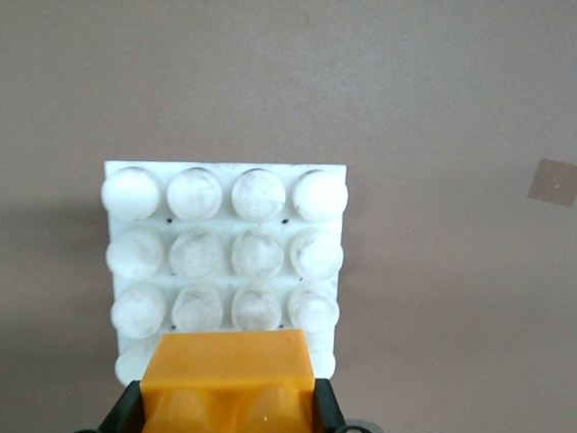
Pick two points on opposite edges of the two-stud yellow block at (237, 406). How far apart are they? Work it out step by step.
True size: about 5.9 cm
Opposite edges: (145, 409), (311, 404)
Apparent size = sqrt((311 - 145)^2 + (409 - 404)^2) = 166 px
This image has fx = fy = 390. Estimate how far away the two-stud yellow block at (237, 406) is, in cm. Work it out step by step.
Depth = focal length * true size / apparent size = 390 * 5.9 / 166 = 13.9 cm
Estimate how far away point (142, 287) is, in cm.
21.1
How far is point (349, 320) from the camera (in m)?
0.239
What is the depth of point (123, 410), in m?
0.133
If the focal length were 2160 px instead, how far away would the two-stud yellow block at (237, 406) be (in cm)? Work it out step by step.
Depth = focal length * true size / apparent size = 2160 * 5.9 / 166 = 76.8 cm
